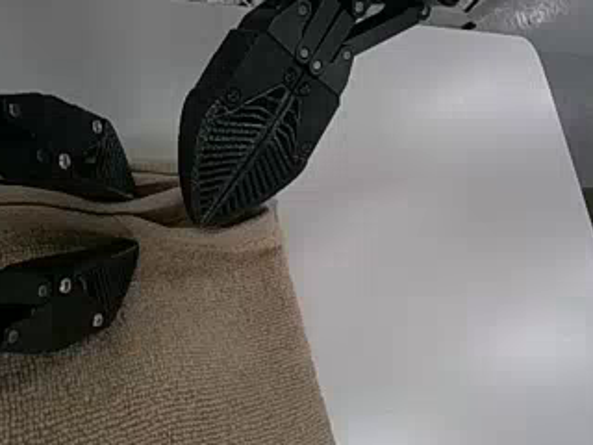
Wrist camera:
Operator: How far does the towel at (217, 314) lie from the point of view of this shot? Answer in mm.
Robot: 212
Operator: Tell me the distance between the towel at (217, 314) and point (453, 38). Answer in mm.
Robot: 406
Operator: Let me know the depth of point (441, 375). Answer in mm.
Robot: 344
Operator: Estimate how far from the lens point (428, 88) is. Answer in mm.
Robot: 407
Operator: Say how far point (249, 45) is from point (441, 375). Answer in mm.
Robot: 305
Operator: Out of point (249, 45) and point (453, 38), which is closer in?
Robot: point (249, 45)
